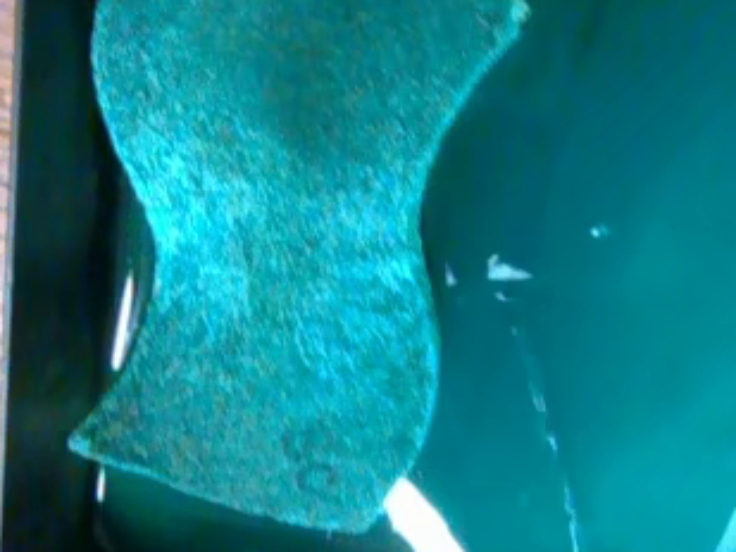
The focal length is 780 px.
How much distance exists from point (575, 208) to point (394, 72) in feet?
0.18

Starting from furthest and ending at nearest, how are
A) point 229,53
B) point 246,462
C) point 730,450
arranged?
point 730,450
point 246,462
point 229,53

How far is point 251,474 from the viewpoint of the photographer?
16.2 cm

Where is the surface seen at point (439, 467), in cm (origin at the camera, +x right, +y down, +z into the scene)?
(1.8, 4.9, 19.3)

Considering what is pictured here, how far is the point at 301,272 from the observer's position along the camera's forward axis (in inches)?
5.91

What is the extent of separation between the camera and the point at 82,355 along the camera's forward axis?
0.17 meters

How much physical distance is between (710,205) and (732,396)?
1.92 inches

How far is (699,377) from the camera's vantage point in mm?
181

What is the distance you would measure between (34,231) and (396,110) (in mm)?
68

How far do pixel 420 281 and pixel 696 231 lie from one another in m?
0.07

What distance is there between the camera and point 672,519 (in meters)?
0.19

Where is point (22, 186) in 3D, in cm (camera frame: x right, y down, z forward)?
(-5.8, -1.5, 13.7)

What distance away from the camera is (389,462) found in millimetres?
164

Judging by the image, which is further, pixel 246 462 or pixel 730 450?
pixel 730 450

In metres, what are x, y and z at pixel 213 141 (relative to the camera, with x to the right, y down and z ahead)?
(-0.028, -0.024, 0.145)

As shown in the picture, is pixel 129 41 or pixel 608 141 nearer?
pixel 129 41

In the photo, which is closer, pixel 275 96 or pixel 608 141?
pixel 275 96

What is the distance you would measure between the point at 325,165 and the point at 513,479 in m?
0.10

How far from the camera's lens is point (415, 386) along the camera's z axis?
161 millimetres

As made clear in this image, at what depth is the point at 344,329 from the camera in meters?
0.15

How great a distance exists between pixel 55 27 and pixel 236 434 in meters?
0.08

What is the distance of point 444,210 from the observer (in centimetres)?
17.3

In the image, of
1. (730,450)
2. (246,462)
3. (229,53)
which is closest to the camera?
(229,53)
